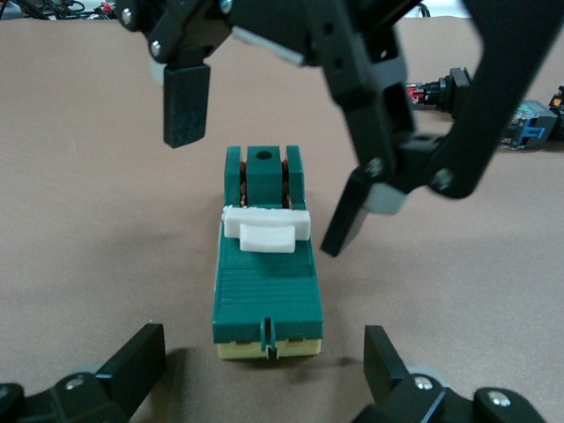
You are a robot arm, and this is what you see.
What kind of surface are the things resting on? They are resting on a plain, flat, brownish surface.
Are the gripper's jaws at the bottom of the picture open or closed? Open
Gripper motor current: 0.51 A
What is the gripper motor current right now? The gripper motor current is 0.51 A.
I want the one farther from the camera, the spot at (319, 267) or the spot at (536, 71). the spot at (319, 267)
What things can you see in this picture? A green and white knife switch, black robot gripper parts, some cables and small electrical parts
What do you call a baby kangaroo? A joey
